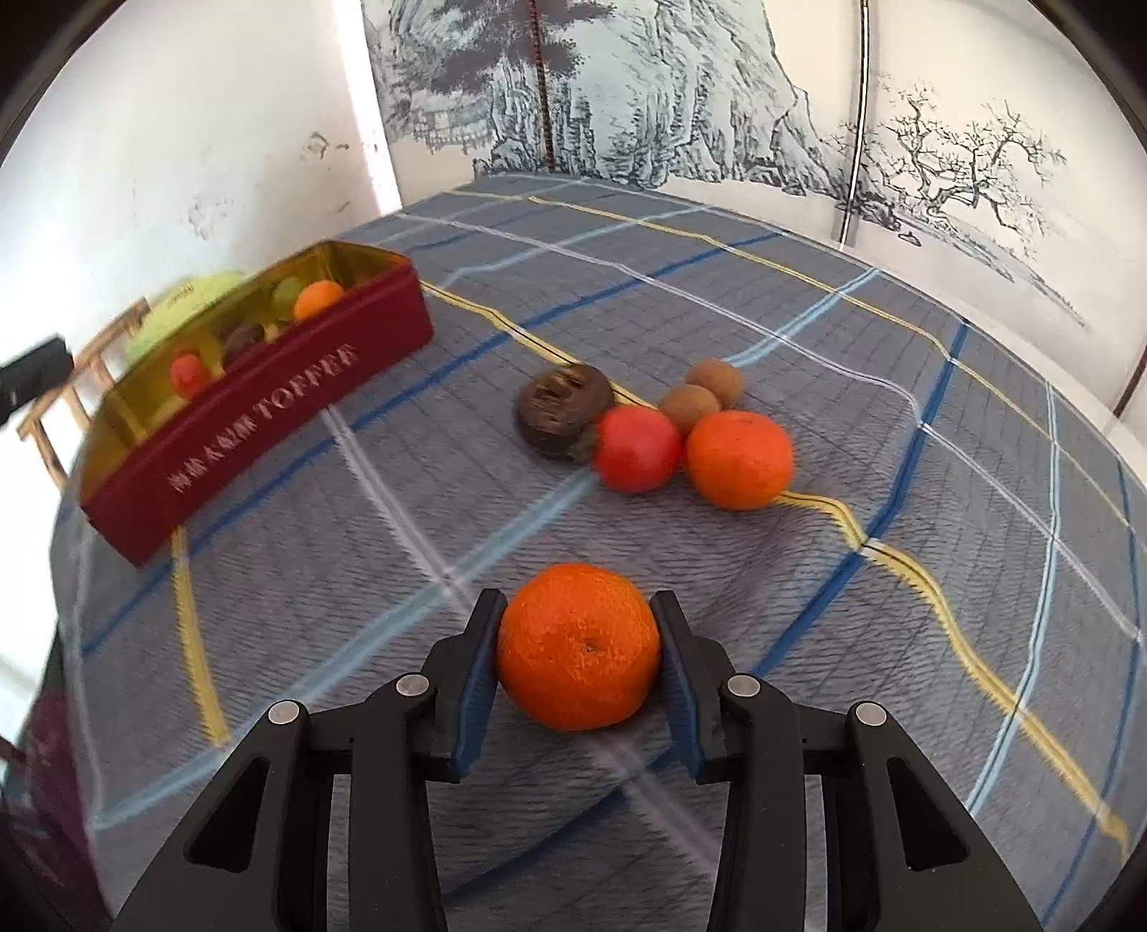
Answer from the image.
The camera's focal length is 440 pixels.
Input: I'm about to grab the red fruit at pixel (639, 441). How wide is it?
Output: 2.8 cm
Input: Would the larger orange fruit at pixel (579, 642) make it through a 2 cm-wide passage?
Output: No
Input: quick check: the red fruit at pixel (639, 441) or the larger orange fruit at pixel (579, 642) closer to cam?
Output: The larger orange fruit
